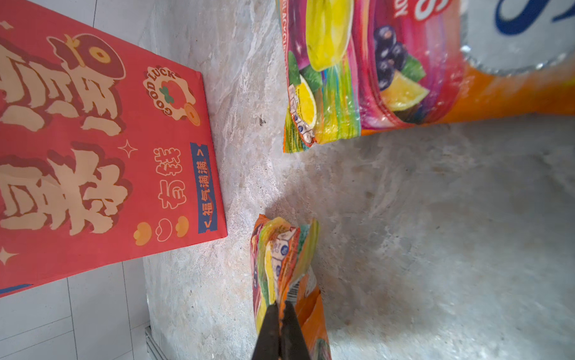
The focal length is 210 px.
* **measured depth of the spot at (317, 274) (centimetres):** 17.5
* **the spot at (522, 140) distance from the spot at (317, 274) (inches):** 5.6
